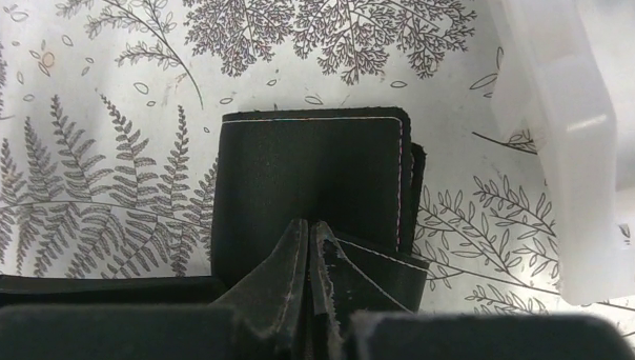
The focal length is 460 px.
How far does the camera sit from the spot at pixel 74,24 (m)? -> 0.214 metres
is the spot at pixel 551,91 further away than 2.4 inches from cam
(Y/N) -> Y
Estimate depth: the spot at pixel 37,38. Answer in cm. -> 22.1 centimetres
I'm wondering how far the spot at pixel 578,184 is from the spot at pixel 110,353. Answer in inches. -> 3.3 inches
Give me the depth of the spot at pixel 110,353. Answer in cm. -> 3.2 centimetres
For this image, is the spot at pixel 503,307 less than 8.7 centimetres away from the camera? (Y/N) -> N
